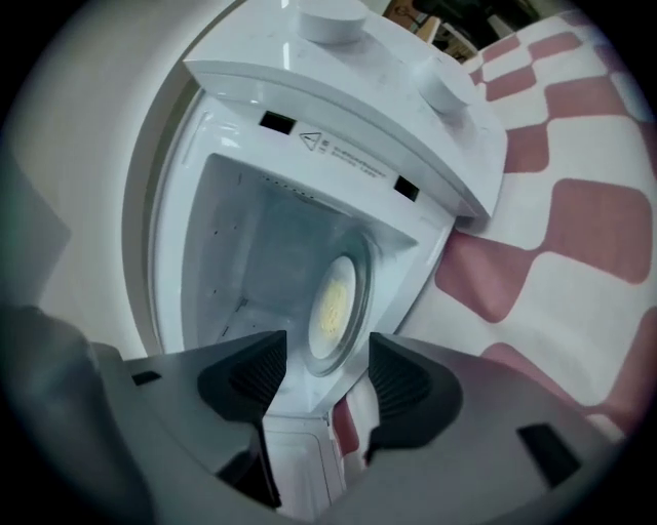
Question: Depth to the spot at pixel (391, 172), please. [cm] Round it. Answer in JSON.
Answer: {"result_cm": 10}

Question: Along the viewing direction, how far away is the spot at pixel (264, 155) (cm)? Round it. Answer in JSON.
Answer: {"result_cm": 8}

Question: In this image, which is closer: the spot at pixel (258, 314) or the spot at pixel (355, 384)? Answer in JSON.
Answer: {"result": "spot at pixel (355, 384)"}

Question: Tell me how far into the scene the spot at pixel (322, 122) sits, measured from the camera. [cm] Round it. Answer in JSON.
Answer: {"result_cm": 8}

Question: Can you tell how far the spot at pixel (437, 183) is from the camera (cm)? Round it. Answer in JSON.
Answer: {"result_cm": 9}

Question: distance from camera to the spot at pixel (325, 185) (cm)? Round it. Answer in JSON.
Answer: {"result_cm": 10}

